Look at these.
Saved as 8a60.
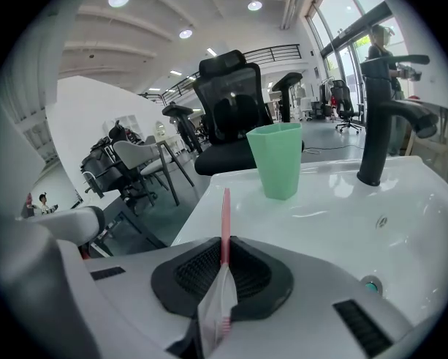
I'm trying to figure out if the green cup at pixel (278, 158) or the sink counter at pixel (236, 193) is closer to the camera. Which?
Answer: the green cup
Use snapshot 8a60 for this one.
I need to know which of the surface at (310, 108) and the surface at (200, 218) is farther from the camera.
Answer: the surface at (310, 108)
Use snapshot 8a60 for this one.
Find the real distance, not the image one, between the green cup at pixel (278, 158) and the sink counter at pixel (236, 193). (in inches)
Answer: 4 inches
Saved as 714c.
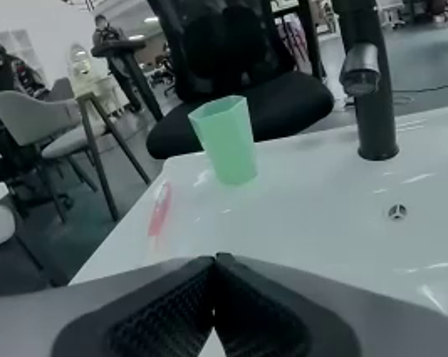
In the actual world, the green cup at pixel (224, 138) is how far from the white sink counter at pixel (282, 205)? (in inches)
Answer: 4 inches
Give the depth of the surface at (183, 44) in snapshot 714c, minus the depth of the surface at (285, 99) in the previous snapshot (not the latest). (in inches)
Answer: 17 inches
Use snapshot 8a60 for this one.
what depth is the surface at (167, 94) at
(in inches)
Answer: 176 inches
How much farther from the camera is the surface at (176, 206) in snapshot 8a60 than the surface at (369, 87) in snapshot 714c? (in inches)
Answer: 35 inches
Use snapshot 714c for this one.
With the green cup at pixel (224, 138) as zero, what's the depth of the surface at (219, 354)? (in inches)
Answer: -5 inches
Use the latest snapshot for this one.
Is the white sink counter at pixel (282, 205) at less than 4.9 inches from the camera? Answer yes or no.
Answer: no
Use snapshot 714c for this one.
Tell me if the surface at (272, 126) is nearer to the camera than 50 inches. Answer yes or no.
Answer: yes
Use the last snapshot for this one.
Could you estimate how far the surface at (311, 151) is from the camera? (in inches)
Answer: 12 inches
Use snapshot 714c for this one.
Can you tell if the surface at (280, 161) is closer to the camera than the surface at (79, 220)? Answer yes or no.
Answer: yes
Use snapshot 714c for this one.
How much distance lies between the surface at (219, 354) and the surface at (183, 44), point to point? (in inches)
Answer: 39 inches
